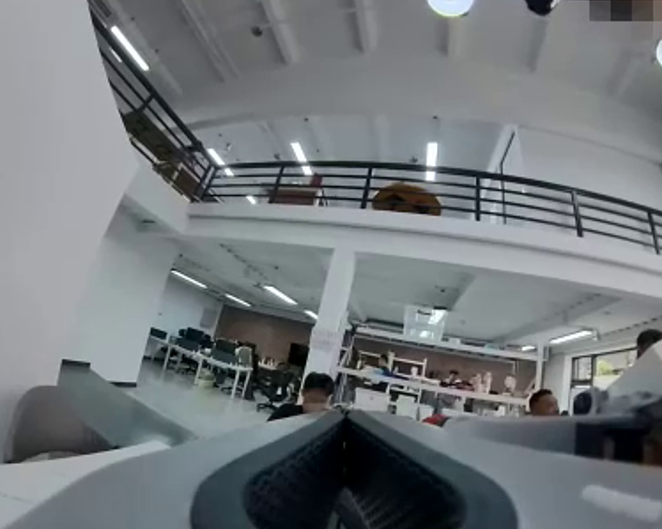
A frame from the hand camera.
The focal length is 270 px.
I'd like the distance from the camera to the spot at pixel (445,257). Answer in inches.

Approximately 98.8 in

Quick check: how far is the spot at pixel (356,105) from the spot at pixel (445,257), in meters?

Approximately 3.036 m

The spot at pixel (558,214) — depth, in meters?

Approximately 2.648 m

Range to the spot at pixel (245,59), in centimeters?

Approximately 462.5 cm

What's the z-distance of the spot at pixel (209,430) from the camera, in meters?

Approximately 3.156 m

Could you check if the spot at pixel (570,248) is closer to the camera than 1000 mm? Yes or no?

No

